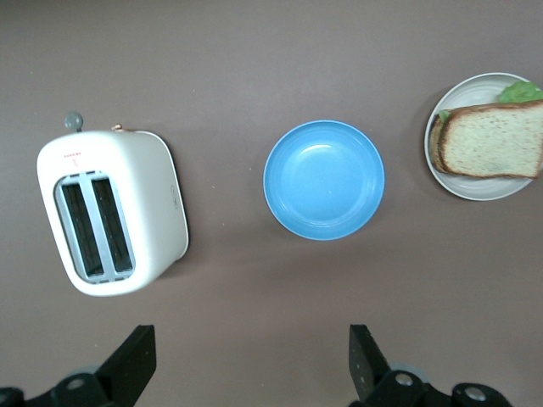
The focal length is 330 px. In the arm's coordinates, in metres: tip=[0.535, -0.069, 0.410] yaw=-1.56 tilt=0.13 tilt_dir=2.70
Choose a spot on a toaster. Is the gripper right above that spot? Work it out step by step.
Toaster: at (110, 186)
Where the gripper would land: (282, 193)
Gap right in the image ≈ -0.232 m
Gap up in the image ≈ 0.034 m
Image right, in the arm's axes = (cos(yaw), sin(yaw)) = (cos(-1.56), sin(-1.56)) = (0.011, -1.000)
Image up, in the arm's axes = (-sin(yaw), cos(yaw)) = (1.000, 0.011)
Move = gap right × image right + gap up × image up = -0.232 × (0.011, -1.000) + 0.034 × (1.000, 0.011) = (0.031, 0.232) m
Goal = tip + move = (0.535, -0.069) + (0.031, 0.232) = (0.566, 0.163) m
Distance to move = √(0.031² + 0.232²) = 0.234 m
Lined up (within 0.02 m)? 0.234 ≥ 0.02, so no
